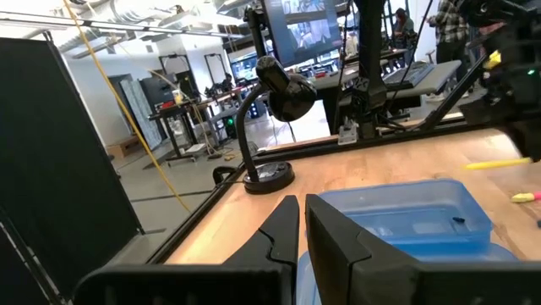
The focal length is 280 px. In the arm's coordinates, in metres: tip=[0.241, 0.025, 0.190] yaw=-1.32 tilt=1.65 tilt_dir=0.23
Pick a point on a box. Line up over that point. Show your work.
Box: pixel (414, 212)
Where the gripper would land: below the image
Gap right in the image ~ 0.165 m
Gap up in the image ~ 0.280 m
Image right, in the arm's axes = (cos(yaw), sin(yaw)) = (cos(-1.32), sin(-1.32)) = (0.248, -0.969)
Image up, in the arm's axes = (-sin(yaw), cos(yaw)) = (0.969, 0.248)
Move = gap right * image right + gap up * image up = 0.165 * (0.248, -0.969) + 0.280 * (0.969, 0.248) = (0.312, -0.090) m
New position = tip + move = (0.241, 0.025) + (0.312, -0.090) = (0.553, -0.065) m
Distance to move = sqrt(0.312**2 + (-0.090)**2) = 0.325 m
Lined up before moving (within 0.02 m)? 0.325 >= 0.02, so no
